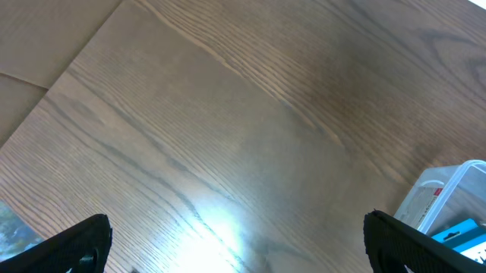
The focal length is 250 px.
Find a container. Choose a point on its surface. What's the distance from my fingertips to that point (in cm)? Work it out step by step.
Where the fingertips would meet: at (242, 224), depth ≈ 9.5 cm
Container: at (434, 205), depth ≈ 30.9 cm
Forward = object depth - fingertip depth = 30.9 - 9.5 = 21.4 cm
Right of the fingertips ≈ 24.1 cm
Down from the fingertips ≈ 5.3 cm
Straight-line distance = √(forward² + right² + down²) = √(21.4² + 24.1² + 5.3²) = 32.7 cm
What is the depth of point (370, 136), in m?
0.421
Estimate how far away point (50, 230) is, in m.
0.441
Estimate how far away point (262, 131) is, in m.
0.436
